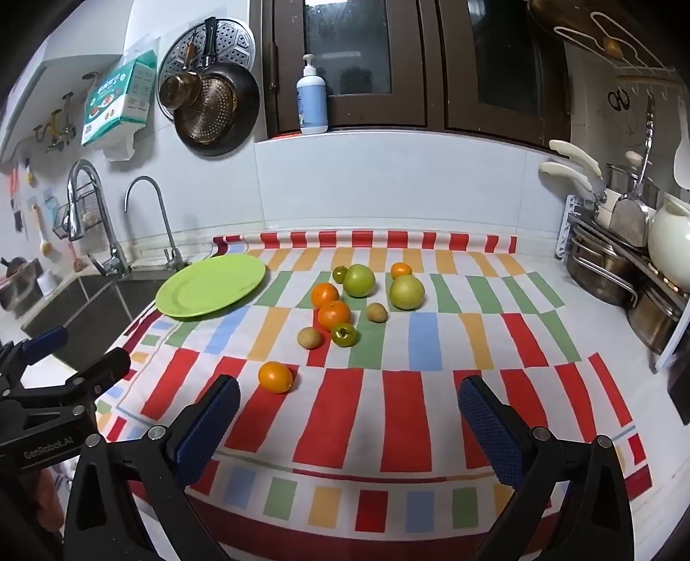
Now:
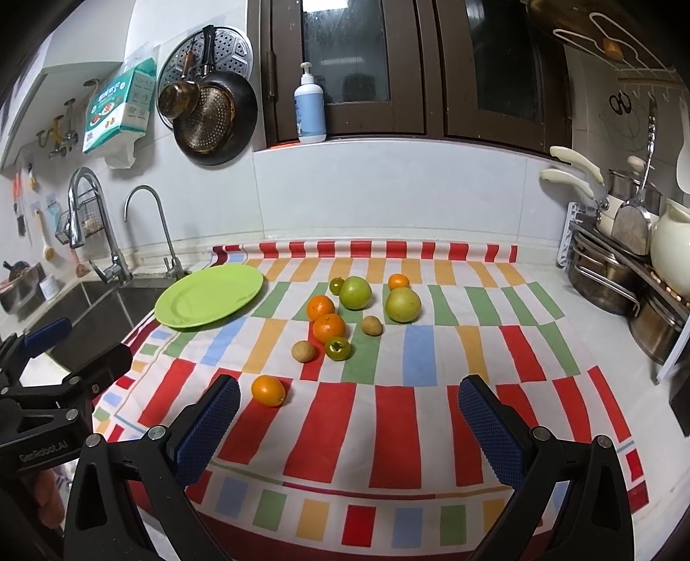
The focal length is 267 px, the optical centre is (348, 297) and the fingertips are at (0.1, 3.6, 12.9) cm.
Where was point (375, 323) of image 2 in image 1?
[380, 310]
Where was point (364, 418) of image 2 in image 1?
[372, 403]
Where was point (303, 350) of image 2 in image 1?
[309, 337]
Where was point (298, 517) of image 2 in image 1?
[309, 504]
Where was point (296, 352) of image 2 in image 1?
[302, 338]
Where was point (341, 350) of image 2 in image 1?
[347, 336]
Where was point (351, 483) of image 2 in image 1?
[362, 468]
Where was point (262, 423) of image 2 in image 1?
[269, 410]
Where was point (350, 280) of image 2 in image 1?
[354, 268]
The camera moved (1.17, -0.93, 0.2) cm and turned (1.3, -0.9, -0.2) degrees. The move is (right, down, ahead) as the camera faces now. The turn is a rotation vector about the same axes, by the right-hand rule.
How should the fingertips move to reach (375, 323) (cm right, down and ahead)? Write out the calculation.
In image 1: (380, 310)
Lens distortion: small
Corrected for the turn = (380, 310) rotated by (-1.3, 0.9, 0.2) degrees = (384, 316)
Parallax in x = 384 − 375 = 9 px, too small to triangulate
Depth ≈ 34.4 cm
Right of the camera = (x − centre x) × depth ÷ focal length = (375 − 348) × 34.4 ÷ 267 = 3.5 cm
Down from the camera = (y − centre y) × depth ÷ focal length = (323 − 297) × 34.4 ÷ 267 = 3.3 cm
Offset = (right, down, depth) − fingertips = (3.5, 3.3, 34.4) − (0.1, 3.6, 12.9) = (3.4, -0.3, 21.5) cm
Would closing now pinch that exact spot? no
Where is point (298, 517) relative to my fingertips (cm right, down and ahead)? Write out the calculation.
In image 1: (309, 504)
Lens distortion: too large to triangulate
Depth ≈ 15.8 cm
Right of the camera ≈ -4.1 cm
Down from the camera ≈ 17.9 cm
Offset = (right, down, depth) − fingertips = (-4.1, 17.9, 15.8) − (0.1, 3.6, 12.9) = (-4.2, 14.3, 2.9) cm
Would closing now pinch that exact spot? no
